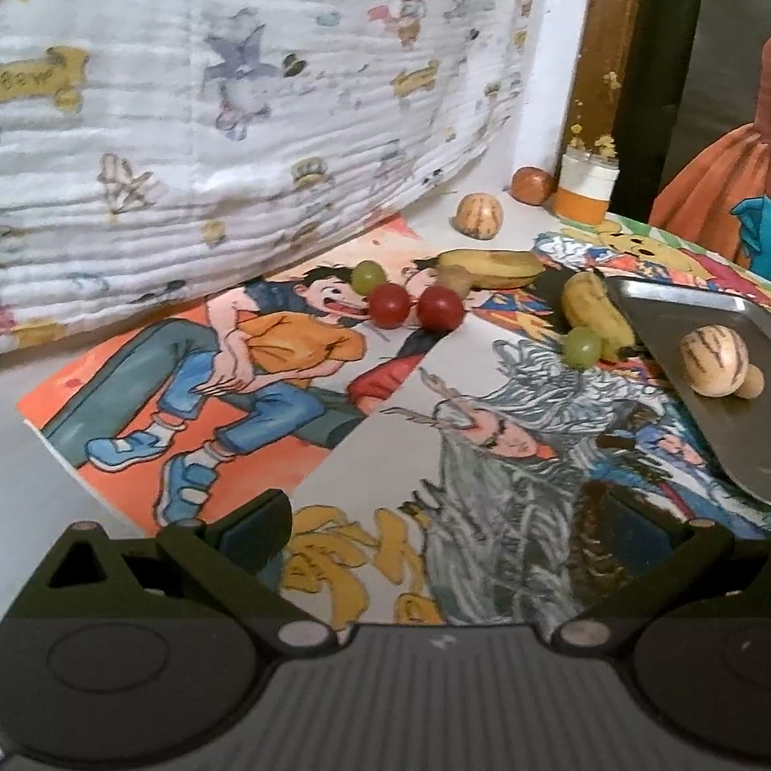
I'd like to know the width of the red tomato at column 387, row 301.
~28 mm.
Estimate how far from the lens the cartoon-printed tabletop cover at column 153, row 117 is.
~172 mm.
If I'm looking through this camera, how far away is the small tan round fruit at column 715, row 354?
~285 mm.
